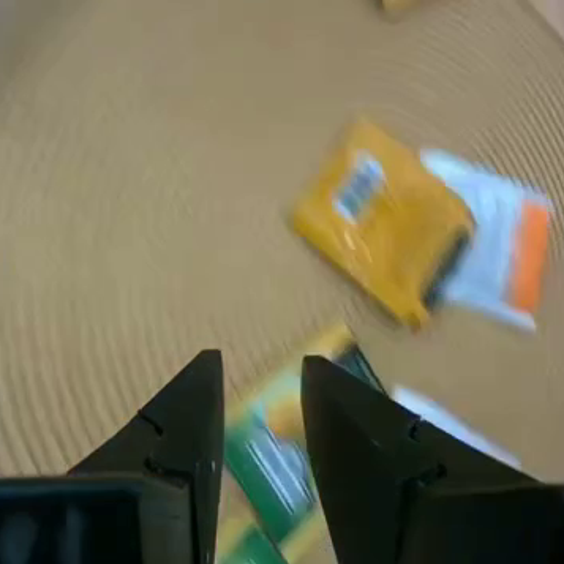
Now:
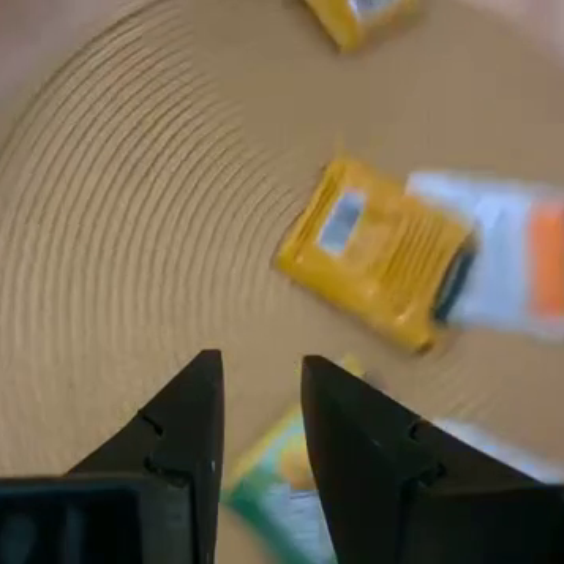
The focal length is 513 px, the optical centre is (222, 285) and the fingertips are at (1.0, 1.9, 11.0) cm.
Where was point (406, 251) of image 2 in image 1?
[411, 229]
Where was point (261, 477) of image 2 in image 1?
[245, 422]
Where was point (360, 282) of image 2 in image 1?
[365, 251]
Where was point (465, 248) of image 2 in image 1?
[459, 235]
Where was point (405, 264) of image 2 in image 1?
[407, 241]
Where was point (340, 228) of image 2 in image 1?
[353, 194]
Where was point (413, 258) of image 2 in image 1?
[415, 236]
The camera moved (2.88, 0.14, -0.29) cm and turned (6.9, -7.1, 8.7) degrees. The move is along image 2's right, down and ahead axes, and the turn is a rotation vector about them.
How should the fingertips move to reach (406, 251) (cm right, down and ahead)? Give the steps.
In image 1: (411, 229)
Lens distortion: small
Without the rotation = (411, 229) rotated by (-6.9, 7.1, -8.7) degrees = (478, 255)
Disparity in x = 478 - 406 = 72 px
Pixels from centre = 478 - 222 = 256 px
Depth = (focal length × move right - pixels from centre × move ahead) / disparity = (513 × 2.88 - 256 × (-0.29)) / 72 = (1477.44 - (-74.24)) / 72 = 1551.68 / 72 = 21.6 cm
Right of the camera = (x - centre x) × depth / focal length = (406 - 222) × 21.6 / 513 = 7.7 cm
Down from the camera = (y - centre y) × depth / focal length = (251 - 285) × 21.6 / 513 = -1.4 cm
From the fingertips = (right, down, depth) - fingertips = (7.7, -1.4, 21.6) - (1.0, 1.9, 11.0) = (6.7, -3.3, 10.6) cm
Between the fingers? no
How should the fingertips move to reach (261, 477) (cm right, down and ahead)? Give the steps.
In image 1: (245, 422)
Lens distortion: small
Without the rotation = (245, 422) rotated by (-6.9, 7.1, -8.7) degrees = (338, 483)
Disparity in x = 338 - 261 = 77 px
Pixels from centre = 338 - 222 = 116 px
Depth = (focal length × move right - pixels from centre × move ahead) / disparity = (513 × 2.88 - 116 × (-0.29)) / 77 = (1477.44 - (-33.64)) / 77 = 1511.08 / 77 = 19.6 cm
Right of the camera = (x - centre x) × depth / focal length = (261 - 222) × 19.6 / 513 = 1.5 cm
Down from the camera = (y - centre y) × depth / focal length = (477 - 285) × 19.6 / 513 = 7.3 cm
From the fingertips = (right, down, depth) - fingertips = (1.5, 7.3, 19.6) - (1.0, 1.9, 11.0) = (0.5, 5.4, 8.6) cm
Between the fingers? no
